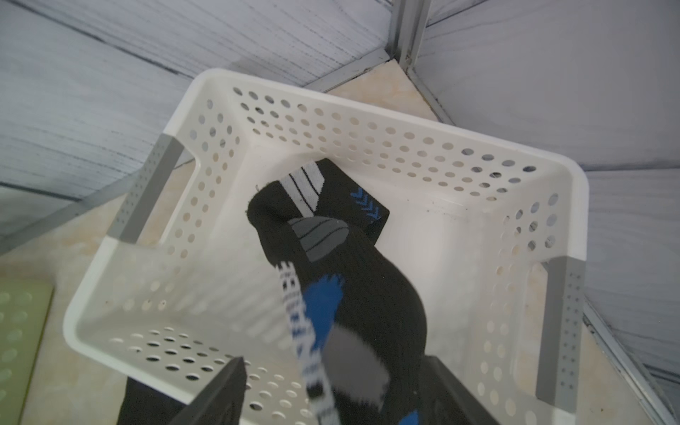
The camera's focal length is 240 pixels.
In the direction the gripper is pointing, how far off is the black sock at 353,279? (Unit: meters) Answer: The black sock at 353,279 is 0.066 m ahead.
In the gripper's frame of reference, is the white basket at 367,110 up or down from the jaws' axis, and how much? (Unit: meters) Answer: The gripper should go 0.080 m up.
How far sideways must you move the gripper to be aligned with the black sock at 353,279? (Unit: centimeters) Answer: Should be 1.1 cm to the right.
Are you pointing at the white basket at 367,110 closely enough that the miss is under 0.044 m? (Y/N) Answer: N
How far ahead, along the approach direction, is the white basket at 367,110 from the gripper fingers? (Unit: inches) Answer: Around 5.2 in to go.
